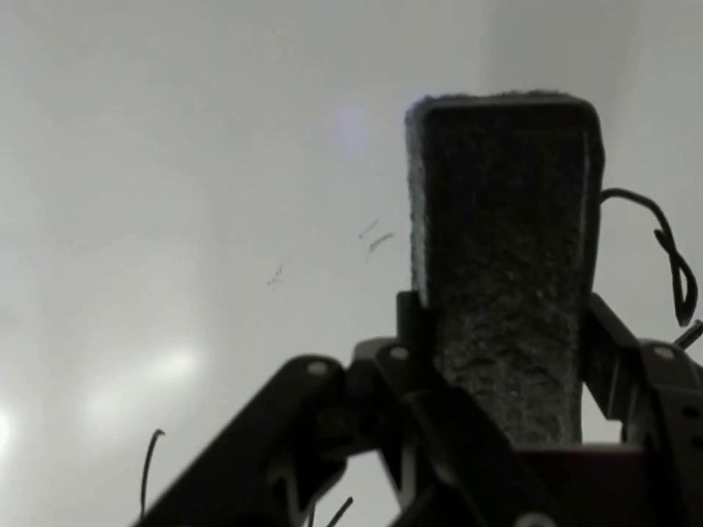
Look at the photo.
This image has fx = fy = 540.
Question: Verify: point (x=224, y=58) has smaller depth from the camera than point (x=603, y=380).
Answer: nope

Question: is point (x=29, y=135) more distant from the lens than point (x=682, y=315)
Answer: yep

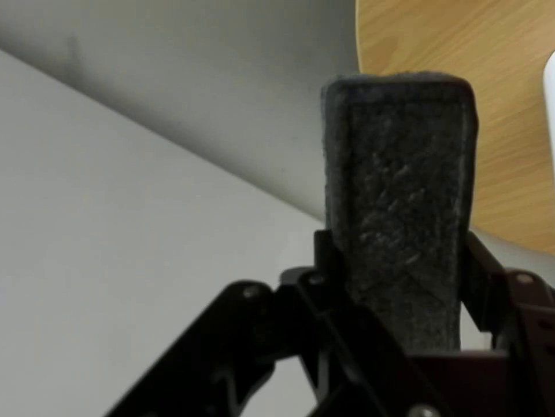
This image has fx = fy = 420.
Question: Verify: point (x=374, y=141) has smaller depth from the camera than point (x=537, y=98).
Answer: yep

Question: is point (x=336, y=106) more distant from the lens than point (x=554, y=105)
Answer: nope

